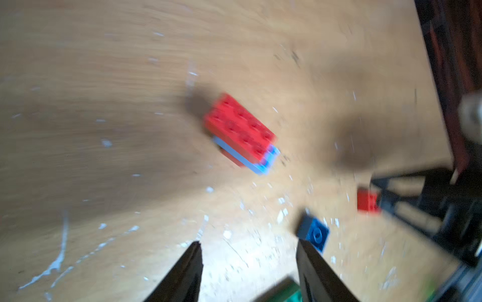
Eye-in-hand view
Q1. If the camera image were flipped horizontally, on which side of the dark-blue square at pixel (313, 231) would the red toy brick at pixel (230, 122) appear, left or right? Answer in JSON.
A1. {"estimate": "right"}

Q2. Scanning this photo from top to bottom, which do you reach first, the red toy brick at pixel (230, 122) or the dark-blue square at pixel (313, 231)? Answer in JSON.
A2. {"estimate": "the red toy brick"}

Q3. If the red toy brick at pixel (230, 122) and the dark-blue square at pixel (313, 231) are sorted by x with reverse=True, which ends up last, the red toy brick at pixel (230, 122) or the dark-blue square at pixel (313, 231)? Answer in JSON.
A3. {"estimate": "the red toy brick"}

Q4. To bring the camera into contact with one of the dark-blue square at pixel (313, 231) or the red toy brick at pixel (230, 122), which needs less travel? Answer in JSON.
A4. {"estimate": "the red toy brick"}

